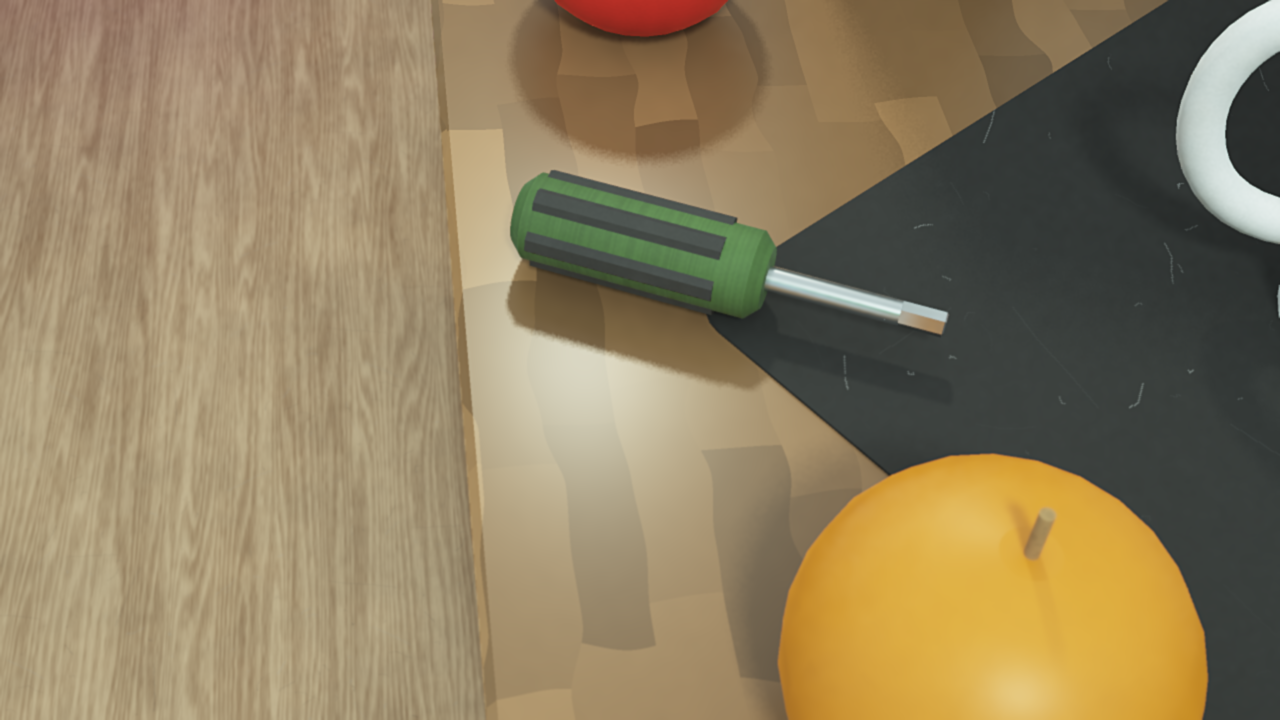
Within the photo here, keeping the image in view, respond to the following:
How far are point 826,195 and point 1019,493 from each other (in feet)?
0.489

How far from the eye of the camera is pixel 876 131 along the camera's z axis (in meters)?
0.397

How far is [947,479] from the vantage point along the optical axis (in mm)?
250

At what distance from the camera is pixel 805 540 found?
31.3 centimetres

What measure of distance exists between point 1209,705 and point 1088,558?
2.95 inches

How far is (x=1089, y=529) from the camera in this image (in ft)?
0.791

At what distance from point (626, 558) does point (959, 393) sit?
0.085 m

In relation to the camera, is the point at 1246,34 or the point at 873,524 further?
the point at 1246,34

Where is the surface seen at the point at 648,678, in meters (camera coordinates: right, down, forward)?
(0.002, 0.059, 0.291)

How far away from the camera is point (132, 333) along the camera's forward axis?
1207 mm

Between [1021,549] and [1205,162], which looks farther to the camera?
[1205,162]

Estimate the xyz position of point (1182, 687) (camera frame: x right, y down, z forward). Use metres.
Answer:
(0.082, 0.049, 0.235)

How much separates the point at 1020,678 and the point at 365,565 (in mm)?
890

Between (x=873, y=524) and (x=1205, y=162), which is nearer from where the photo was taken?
(x=873, y=524)

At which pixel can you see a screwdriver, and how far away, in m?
(676,253), 0.338 m

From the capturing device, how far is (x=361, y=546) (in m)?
1.087

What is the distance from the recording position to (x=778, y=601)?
303mm

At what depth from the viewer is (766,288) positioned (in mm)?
343
